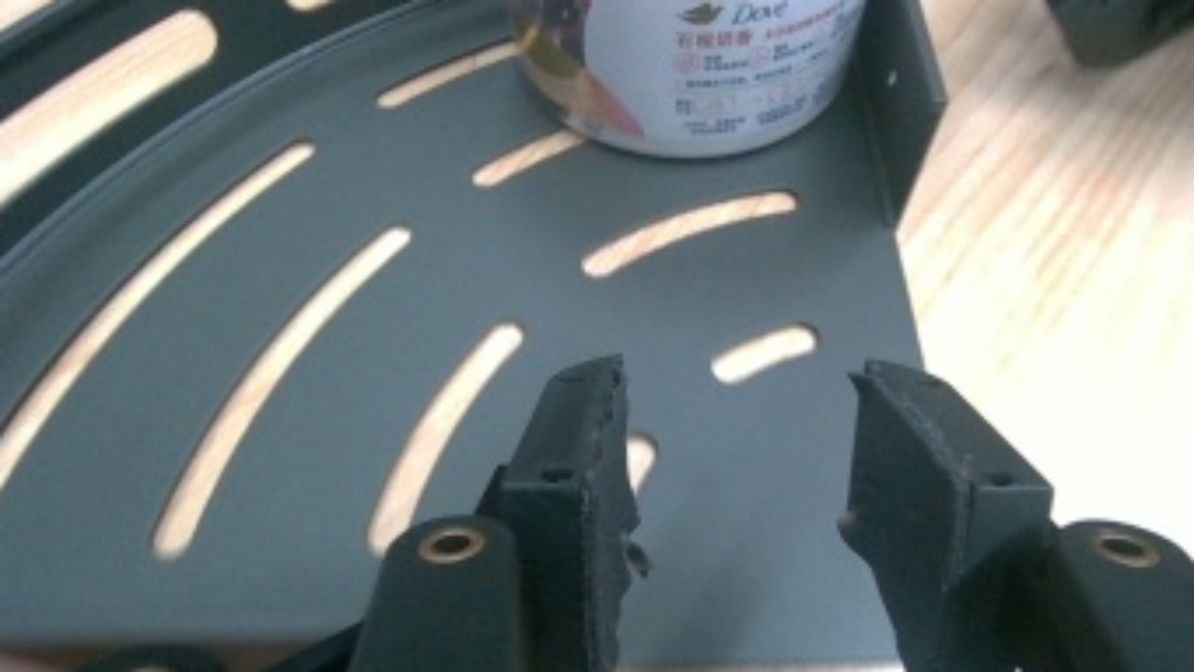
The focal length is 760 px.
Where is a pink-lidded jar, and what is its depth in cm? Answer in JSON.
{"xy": [684, 68], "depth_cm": 16.8}
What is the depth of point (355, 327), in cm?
16.9
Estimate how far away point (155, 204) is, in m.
0.18
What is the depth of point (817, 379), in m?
0.17
